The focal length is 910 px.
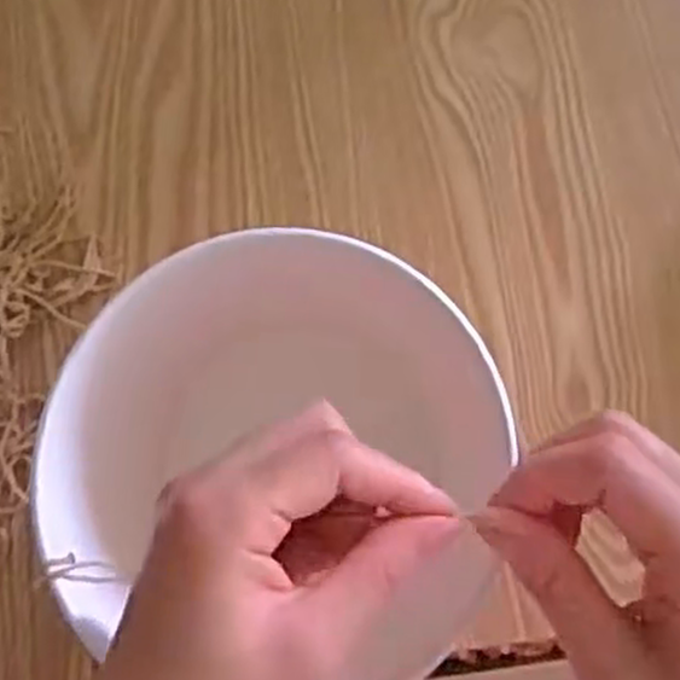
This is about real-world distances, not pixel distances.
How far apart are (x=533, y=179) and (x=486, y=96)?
51 mm

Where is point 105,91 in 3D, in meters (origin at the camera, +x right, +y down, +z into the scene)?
(-0.126, -0.135, 0.474)

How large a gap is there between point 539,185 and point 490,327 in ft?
0.257

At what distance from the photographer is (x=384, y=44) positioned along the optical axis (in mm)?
473

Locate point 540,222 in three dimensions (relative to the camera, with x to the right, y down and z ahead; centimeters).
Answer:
(10.2, -6.1, 46.1)

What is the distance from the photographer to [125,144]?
470 mm

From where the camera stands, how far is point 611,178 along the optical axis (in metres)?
0.465

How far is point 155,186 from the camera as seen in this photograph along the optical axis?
1.535 ft

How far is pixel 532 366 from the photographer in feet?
1.481

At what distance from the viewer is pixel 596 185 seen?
0.464 meters

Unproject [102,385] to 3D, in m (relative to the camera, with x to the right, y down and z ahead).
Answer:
(-0.086, 0.015, 0.334)

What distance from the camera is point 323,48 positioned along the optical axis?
473 millimetres

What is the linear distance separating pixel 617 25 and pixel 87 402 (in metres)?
0.335

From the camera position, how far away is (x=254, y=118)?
1.543 ft

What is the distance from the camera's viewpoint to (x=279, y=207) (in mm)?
465

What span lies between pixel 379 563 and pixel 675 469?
0.287 feet
